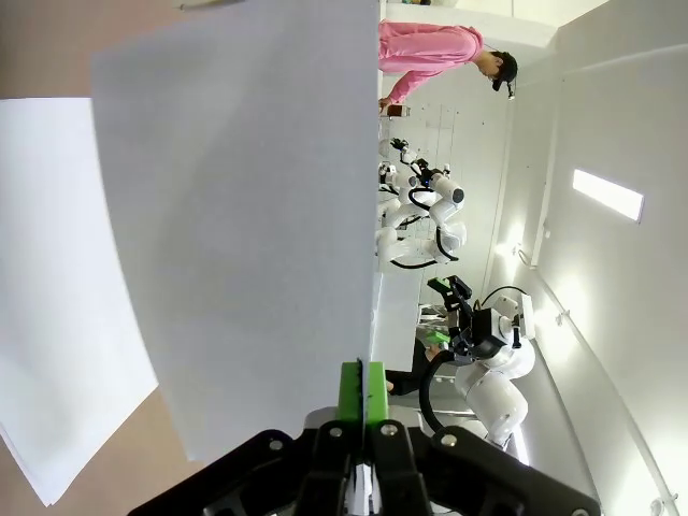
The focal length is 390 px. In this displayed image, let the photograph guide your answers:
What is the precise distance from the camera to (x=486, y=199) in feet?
15.79

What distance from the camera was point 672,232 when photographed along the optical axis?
4.917 feet

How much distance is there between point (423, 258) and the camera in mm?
2371

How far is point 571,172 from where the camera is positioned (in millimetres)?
2792

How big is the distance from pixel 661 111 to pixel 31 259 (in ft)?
8.16

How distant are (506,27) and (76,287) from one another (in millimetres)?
3852

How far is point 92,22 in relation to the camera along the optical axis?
8.05 inches

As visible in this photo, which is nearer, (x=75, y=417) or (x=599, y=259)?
(x=75, y=417)

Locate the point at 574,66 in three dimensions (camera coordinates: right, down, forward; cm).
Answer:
(187.3, -175.9, 252.1)

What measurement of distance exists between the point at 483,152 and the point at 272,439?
204.55 inches

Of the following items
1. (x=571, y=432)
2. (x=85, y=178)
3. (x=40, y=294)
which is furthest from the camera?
(x=571, y=432)

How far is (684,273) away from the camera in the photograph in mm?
1394

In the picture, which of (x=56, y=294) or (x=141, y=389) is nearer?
(x=56, y=294)

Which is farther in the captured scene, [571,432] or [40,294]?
[571,432]

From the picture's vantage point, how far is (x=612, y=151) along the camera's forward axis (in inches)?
82.95

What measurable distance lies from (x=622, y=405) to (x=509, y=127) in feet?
12.56

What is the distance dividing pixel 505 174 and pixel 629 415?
3.61 m

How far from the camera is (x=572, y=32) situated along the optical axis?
2.42 meters

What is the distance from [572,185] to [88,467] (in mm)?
3381

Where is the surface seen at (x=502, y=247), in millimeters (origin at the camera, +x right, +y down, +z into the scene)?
(1930, -367, 4649)

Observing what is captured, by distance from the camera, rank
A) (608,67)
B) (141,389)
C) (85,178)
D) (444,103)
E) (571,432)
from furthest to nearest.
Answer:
(444,103) → (571,432) → (608,67) → (141,389) → (85,178)

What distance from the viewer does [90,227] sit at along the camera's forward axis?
26.3 centimetres

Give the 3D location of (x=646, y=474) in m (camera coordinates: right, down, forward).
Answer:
(1.560, 1.043, 1.416)
